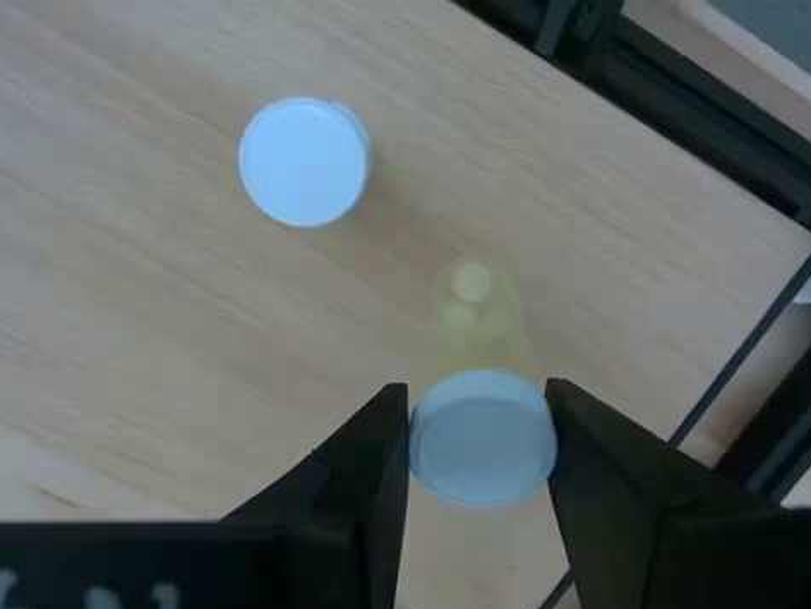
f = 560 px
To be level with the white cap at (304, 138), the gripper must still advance 2 cm.
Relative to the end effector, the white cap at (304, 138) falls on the left.
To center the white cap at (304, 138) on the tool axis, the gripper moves 3 cm to the left and 5 cm up.
